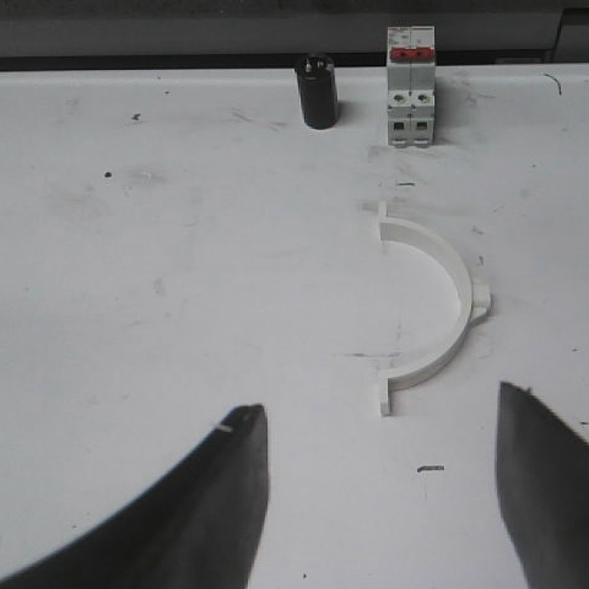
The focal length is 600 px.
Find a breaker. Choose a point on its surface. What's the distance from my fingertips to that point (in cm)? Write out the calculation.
Where the fingertips would meet: at (389, 446), depth ≈ 11.7 cm
Breaker: at (409, 43), depth ≈ 44.1 cm
Ahead = object depth - fingertip depth = 44.1 - 11.7 = 32.4 cm
Right of the fingertips ≈ 2.2 cm
Down from the fingertips ≈ -20.4 cm
Total distance = √(ahead² + right² + down²) = √(32.4² + 2.2² + (-20.4)²) = 38.4 cm
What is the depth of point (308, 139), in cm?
49.2
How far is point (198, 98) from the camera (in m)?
0.522
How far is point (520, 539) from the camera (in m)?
0.103
